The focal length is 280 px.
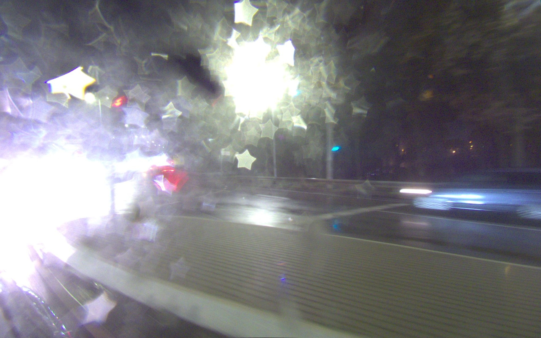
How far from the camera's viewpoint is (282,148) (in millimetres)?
28382

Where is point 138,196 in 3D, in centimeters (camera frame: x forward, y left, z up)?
(1567, 713, -154)

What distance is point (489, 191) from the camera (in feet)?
25.9

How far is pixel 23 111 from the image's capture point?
22700 millimetres

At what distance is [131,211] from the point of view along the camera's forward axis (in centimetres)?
999

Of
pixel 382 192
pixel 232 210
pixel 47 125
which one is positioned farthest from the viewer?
pixel 47 125

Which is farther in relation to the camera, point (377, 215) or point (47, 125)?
point (47, 125)

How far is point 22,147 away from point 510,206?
70.0m

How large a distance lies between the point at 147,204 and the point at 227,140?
27.6 meters

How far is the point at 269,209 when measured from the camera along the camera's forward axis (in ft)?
32.0

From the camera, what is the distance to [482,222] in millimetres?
7405

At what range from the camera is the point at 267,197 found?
1367 cm

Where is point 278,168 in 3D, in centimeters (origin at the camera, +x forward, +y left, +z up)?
(2822, -125, -5)

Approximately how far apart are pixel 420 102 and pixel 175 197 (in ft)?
44.5

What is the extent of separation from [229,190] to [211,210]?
9773mm

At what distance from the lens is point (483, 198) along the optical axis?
26.2ft

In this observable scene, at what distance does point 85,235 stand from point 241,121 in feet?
77.6

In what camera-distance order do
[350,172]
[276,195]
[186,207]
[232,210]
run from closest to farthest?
[232,210] < [186,207] < [276,195] < [350,172]

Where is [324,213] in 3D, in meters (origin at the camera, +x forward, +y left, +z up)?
(8.83, -1.82, -1.38)

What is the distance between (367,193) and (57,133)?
83.6 ft

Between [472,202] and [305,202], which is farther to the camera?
[305,202]

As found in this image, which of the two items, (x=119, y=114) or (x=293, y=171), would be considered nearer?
(x=119, y=114)

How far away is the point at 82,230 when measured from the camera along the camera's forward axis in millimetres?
25069
